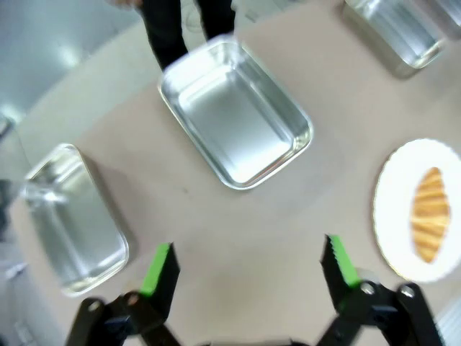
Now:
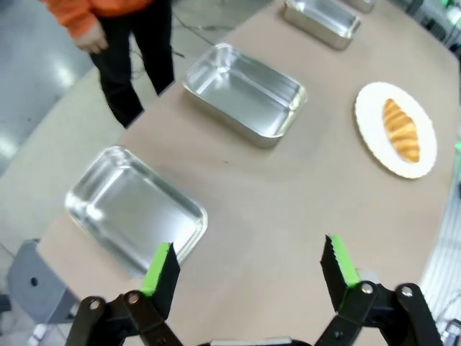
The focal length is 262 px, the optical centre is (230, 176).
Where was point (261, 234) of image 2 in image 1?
[196, 282]
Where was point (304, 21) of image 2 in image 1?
[363, 29]
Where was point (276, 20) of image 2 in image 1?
[330, 16]
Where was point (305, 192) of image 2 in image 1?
[266, 256]
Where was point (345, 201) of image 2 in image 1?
[311, 282]
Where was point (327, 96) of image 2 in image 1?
[354, 140]
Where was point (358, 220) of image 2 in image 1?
[317, 307]
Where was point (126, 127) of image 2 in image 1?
hidden
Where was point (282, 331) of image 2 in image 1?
out of view
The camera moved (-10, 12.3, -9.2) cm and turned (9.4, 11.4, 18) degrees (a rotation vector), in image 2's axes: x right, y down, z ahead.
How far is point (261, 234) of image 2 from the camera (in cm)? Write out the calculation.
Match in image 1: (196, 282)
Lens distortion: too large to triangulate
Depth by eye ≈ 38.5 cm
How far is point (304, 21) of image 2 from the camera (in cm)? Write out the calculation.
Match in image 1: (363, 29)
Lens distortion: too large to triangulate
Depth by eye ≈ 50.8 cm
